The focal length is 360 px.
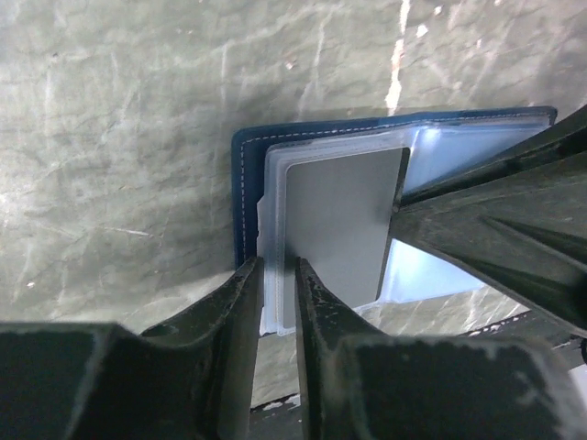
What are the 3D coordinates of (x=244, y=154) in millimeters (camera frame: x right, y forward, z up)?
(-17, 128, 24)

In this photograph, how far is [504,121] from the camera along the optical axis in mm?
168

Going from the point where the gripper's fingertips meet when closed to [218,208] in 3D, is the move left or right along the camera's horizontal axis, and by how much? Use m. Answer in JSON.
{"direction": "left", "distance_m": 0.029}

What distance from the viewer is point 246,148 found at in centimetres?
12.7

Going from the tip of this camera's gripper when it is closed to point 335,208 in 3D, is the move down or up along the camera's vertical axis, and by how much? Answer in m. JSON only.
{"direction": "up", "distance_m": 0.024}

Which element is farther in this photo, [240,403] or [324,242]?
[324,242]

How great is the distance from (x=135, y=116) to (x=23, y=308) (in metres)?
0.08

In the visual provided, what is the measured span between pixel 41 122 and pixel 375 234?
0.420ft

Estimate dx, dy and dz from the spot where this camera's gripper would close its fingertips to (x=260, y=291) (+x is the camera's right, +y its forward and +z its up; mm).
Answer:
(-15, 2, -10)

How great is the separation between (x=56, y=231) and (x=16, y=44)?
0.06m

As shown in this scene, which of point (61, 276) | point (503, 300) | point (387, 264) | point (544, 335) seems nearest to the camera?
point (61, 276)

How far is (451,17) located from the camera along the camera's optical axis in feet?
0.45

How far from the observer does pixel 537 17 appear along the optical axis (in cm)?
15.1

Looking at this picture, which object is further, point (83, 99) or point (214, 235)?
point (214, 235)

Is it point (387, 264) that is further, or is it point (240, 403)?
point (387, 264)

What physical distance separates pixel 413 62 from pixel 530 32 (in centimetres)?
6.1

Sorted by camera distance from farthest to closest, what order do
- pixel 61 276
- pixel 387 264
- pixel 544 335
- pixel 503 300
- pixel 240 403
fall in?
pixel 544 335
pixel 503 300
pixel 387 264
pixel 61 276
pixel 240 403

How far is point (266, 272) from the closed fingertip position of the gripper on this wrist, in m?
0.01

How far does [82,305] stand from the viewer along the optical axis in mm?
135

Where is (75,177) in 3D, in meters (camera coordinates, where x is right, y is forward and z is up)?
(-0.069, 0.113, 0.014)

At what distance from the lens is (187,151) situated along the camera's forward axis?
0.401 ft

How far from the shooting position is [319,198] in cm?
13.9

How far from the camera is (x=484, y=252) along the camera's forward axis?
0.14 metres

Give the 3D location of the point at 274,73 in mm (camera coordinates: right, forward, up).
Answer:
(-6, 121, 50)

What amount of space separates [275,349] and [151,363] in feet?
0.51

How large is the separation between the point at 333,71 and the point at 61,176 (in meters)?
0.10

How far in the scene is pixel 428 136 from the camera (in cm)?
15.0
